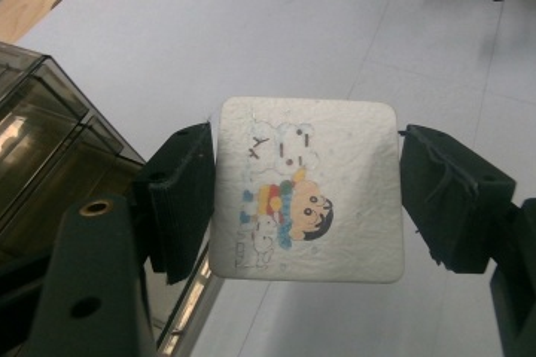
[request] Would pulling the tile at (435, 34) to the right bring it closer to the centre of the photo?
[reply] no
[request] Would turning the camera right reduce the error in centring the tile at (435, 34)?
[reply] yes
